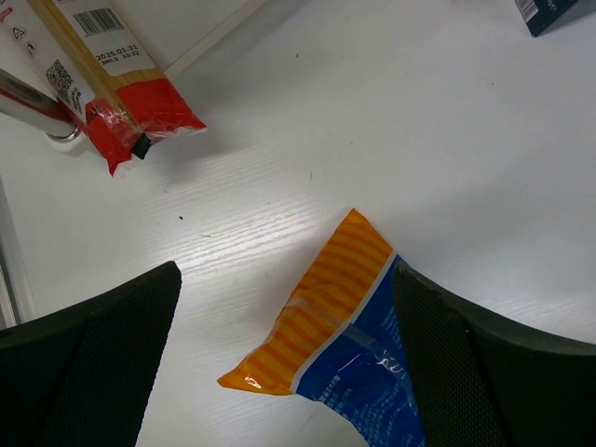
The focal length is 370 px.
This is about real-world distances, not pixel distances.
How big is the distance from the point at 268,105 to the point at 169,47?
102 millimetres

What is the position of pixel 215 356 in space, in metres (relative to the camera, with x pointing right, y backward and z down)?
(-0.077, -0.341, 0.121)

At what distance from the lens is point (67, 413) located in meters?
0.078

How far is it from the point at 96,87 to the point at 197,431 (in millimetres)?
302

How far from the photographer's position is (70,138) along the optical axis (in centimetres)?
27.6

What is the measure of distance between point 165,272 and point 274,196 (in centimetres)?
22.1

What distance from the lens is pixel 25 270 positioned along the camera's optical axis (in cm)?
34.3

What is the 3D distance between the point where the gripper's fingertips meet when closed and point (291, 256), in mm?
196

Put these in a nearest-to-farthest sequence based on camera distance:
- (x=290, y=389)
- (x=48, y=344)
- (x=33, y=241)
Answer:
(x=48, y=344), (x=290, y=389), (x=33, y=241)

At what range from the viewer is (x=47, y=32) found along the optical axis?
24.5 cm

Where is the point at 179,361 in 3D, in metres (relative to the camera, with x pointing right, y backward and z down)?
(-0.111, -0.340, 0.126)

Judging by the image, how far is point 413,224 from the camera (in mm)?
348

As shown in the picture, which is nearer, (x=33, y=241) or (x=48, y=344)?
(x=48, y=344)

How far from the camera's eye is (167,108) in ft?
0.838

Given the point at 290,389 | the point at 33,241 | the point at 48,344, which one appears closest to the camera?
the point at 48,344

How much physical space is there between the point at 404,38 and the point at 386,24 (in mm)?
23

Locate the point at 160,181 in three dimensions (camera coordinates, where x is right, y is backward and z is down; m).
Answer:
(-0.131, -0.347, -0.044)

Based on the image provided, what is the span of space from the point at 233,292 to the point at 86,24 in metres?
0.239

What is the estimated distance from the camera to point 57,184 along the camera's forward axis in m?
0.346

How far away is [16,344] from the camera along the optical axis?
0.068 metres

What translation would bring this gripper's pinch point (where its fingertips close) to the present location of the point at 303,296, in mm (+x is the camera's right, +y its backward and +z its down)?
(10, -138, 38)

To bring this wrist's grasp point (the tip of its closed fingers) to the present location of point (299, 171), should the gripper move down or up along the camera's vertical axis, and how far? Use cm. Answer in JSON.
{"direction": "up", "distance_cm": 6.9}

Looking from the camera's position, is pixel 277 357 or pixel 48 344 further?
pixel 277 357

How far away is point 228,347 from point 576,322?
0.333 m

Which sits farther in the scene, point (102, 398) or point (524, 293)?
point (524, 293)

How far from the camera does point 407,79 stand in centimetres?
35.4

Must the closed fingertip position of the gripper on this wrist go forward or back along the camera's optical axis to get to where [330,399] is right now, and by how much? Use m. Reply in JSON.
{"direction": "forward", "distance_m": 0.091}
